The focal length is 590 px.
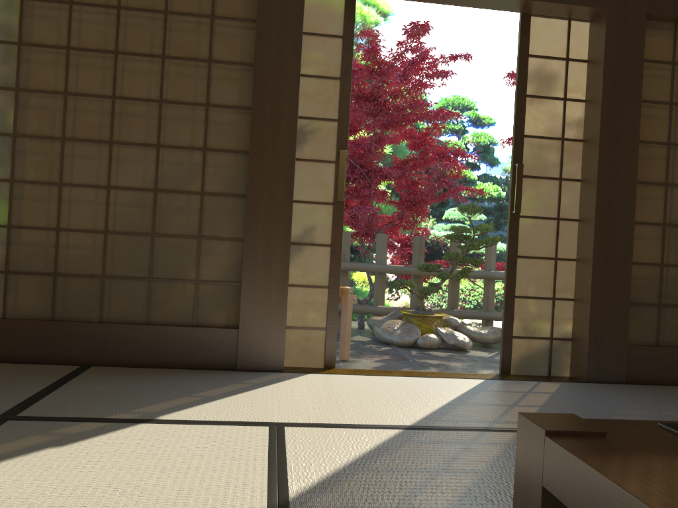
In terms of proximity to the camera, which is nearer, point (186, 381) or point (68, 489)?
point (68, 489)

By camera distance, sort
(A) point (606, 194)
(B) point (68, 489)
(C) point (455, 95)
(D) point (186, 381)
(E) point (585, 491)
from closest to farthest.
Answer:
(E) point (585, 491) < (B) point (68, 489) < (D) point (186, 381) < (A) point (606, 194) < (C) point (455, 95)

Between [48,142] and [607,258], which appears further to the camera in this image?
[607,258]

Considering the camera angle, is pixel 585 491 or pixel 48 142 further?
pixel 48 142

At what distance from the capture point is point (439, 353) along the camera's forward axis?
4.91m

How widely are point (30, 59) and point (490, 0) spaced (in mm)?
2637

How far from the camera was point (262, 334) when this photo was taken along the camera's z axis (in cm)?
327

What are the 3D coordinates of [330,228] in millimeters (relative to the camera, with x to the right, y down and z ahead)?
(-50, -152, 3512)

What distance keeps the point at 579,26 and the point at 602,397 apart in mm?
2264

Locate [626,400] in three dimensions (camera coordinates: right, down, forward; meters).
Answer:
(1.49, 0.76, 3.04)

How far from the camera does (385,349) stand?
16.3 ft

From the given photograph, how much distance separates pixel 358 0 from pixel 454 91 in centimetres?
220

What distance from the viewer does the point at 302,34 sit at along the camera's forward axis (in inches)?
129

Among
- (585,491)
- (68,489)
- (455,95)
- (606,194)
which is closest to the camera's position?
(585,491)

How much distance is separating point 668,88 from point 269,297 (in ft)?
9.04

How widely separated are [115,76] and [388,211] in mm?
6938

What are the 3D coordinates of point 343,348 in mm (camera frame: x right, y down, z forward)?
(32, 696, 4303)

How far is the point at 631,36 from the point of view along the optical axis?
3500mm

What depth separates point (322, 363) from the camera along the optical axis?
3510 millimetres

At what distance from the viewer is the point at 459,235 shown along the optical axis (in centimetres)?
554

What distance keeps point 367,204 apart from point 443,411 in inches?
200

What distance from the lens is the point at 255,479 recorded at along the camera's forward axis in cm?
172

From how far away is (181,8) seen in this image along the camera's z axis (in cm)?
330
